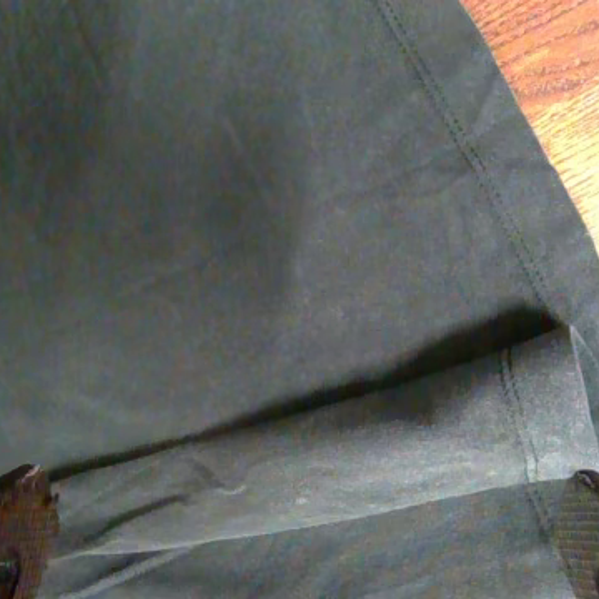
Right or left: which way to slide the gripper toward the fabric at (187, 250)?
[1] left [2] right
[1] left
From this vantage point, how far off is the fabric at (187, 250)?
[1] 236 mm [2] 116 mm [3] 970 mm [4] 478 mm
[1] 236 mm
